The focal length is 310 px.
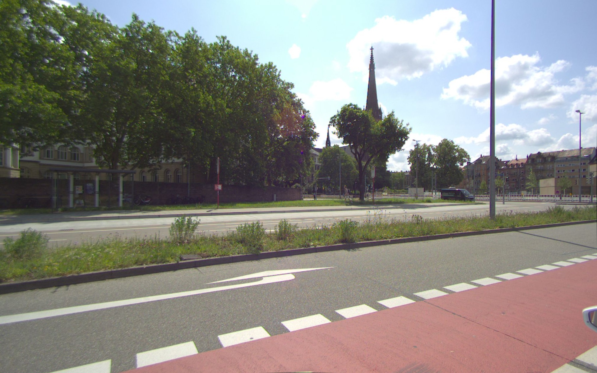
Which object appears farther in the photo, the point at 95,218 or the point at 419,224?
the point at 95,218

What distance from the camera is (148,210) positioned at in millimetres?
18653

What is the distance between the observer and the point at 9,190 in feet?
73.7

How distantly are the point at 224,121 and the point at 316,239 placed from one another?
30.6 meters

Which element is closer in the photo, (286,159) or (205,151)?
(205,151)

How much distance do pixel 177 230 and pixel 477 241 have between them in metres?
7.88

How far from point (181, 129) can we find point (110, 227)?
52.2ft

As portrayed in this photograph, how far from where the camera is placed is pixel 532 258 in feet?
21.6

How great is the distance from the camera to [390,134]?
33.8 m

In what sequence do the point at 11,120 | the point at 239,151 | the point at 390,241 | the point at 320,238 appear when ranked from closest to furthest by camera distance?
the point at 320,238 → the point at 390,241 → the point at 11,120 → the point at 239,151

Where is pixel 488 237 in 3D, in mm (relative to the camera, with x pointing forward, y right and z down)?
(9182, 5639, 1400)

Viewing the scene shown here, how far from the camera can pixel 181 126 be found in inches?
1069

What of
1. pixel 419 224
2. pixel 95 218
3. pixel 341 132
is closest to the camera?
pixel 419 224

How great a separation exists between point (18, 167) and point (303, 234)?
56996mm

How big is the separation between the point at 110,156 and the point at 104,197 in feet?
15.1

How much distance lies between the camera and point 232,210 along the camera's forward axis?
19.9m

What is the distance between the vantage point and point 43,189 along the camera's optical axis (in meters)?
24.0

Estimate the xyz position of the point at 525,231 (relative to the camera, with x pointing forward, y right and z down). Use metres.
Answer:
(10.69, 7.83, 1.42)

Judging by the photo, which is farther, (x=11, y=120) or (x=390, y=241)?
(x=11, y=120)

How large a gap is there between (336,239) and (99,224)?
39.1 feet

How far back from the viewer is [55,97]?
21.3 m

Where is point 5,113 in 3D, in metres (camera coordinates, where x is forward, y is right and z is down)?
(16.85, -16.28, -3.97)

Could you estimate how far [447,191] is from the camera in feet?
168
